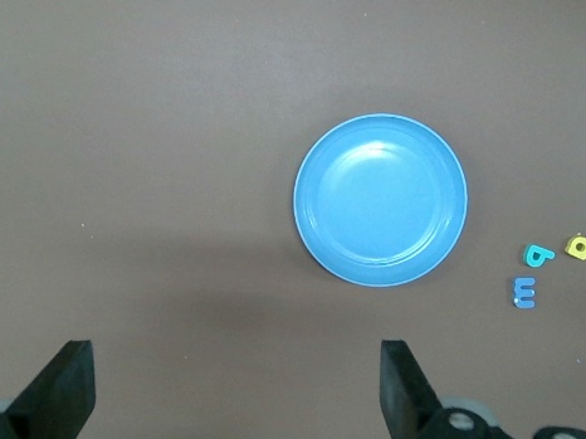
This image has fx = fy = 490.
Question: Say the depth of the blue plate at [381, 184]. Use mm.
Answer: ~564 millimetres

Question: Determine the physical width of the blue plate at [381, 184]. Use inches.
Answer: ~7.7 inches

